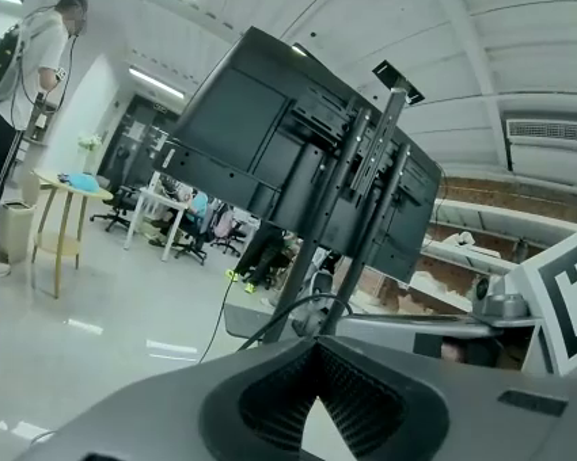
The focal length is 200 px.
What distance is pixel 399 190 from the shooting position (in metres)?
0.780

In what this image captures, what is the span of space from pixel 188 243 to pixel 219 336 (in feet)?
7.091

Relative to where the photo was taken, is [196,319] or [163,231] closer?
[196,319]

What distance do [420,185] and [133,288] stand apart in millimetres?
2212

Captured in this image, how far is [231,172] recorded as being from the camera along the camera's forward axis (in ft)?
2.072

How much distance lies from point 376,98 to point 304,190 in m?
2.298

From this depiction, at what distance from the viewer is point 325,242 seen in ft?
2.360

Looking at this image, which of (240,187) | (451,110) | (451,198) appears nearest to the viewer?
(240,187)

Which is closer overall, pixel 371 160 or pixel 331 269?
pixel 371 160

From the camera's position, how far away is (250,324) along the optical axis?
2.376 ft

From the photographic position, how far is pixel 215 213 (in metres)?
2.994

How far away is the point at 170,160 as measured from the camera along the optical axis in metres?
0.588

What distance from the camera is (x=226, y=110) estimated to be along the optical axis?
0.638 metres

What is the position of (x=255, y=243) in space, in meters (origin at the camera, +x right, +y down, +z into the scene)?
(-0.466, 0.182, 2.929)

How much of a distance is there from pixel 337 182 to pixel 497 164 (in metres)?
2.786

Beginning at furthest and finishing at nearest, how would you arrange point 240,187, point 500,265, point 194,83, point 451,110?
point 194,83
point 451,110
point 500,265
point 240,187

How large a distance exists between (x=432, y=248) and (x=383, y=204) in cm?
151.6

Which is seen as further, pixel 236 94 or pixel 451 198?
pixel 451 198

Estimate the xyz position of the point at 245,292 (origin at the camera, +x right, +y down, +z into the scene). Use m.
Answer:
(-0.598, 0.833, 2.714)

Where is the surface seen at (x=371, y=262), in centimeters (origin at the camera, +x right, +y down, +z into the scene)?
(34.1, 13.2, 79.9)

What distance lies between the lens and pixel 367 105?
806 millimetres

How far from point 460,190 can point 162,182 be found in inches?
150.67

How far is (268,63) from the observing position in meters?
0.662
